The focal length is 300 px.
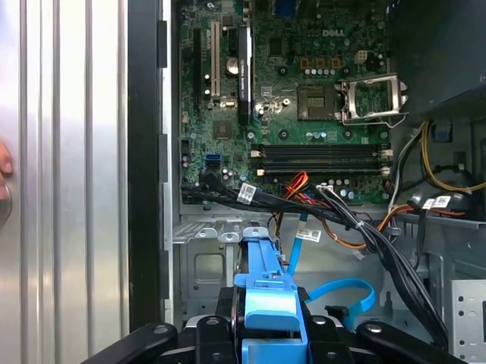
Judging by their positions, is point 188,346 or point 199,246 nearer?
point 188,346

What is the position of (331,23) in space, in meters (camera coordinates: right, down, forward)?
(0.107, -0.192, 0.354)

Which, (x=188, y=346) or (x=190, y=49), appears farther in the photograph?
(x=190, y=49)

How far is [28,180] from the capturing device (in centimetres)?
36.3

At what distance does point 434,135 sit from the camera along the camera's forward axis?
1.187 feet

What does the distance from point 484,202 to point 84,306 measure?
1.600 ft

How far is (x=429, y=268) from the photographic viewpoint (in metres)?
0.345

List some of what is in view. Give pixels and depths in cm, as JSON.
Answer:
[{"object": "motherboard", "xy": [304, 97], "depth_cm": 35.1}]

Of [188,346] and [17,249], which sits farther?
[17,249]

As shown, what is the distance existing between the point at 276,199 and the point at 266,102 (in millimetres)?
133

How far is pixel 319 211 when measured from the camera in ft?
0.949

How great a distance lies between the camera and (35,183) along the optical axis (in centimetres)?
36.3

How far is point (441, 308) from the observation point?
26.1 cm

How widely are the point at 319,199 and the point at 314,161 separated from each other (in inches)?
2.21

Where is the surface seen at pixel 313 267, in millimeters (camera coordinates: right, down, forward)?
(88, 100, 365)

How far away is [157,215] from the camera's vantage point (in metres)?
0.191

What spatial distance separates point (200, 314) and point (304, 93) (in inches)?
11.36

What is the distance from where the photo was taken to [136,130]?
0.626 feet
